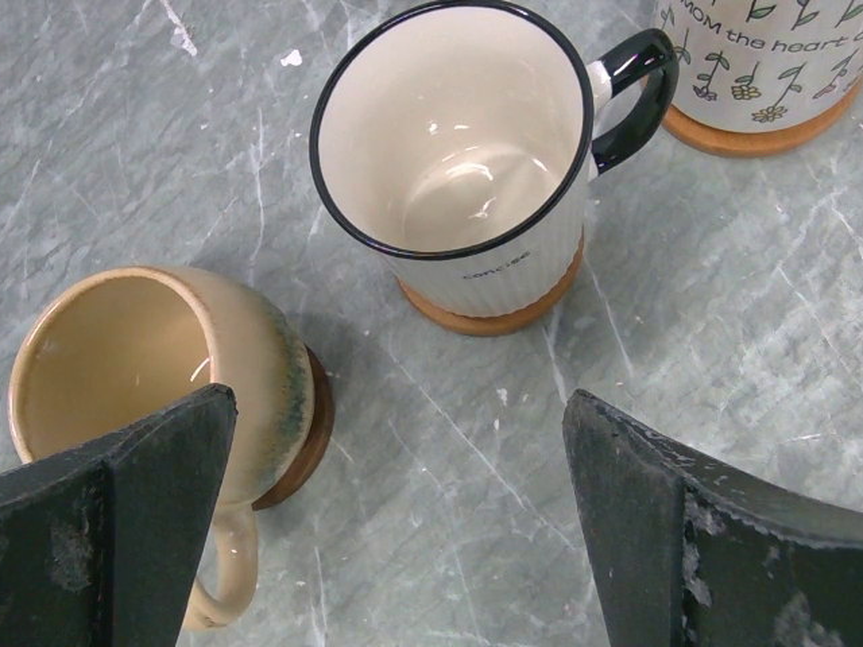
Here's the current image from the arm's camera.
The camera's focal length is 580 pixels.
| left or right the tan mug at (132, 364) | left |
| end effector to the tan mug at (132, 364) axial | 2.5 in |
